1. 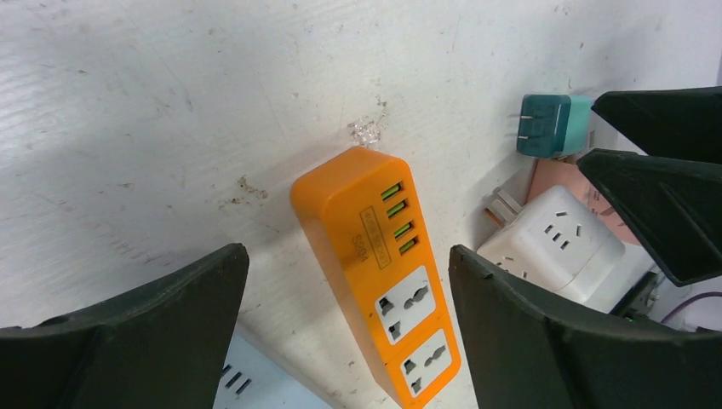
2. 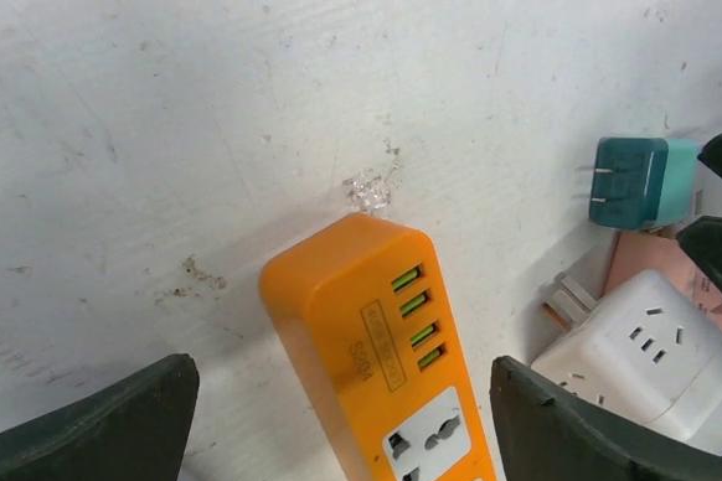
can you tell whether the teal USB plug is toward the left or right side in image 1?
right
